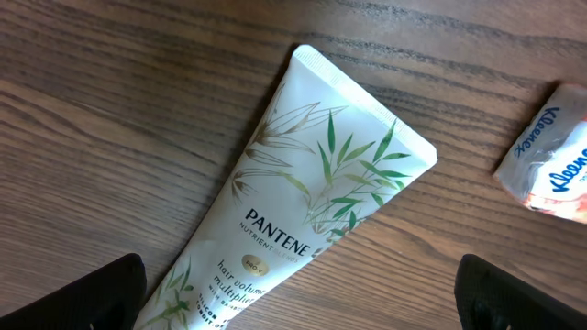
Q1. In the gripper's own coordinates, how far up or down is the packet seen at (541, 173) from its approach axis?
A1. Shift 13mm up to line up.

Q2. In the gripper's own coordinates, how far up or down is the white Pantene tube from its approach axis?
A2. Shift 21mm up to line up.

Q3. To get my fingers lined up with the packet seen at (541, 173), which way and how far do I move sideways?
A3. Roughly 108mm right for the packet seen at (541, 173).

Q4. Which way is the white Pantene tube from the fingertips, left or right, and how far?
A4. That's 18mm right.

Q5. How much farther forward along the gripper's pointing direction is the white Pantene tube than the fingertips?
A5. About 43mm.

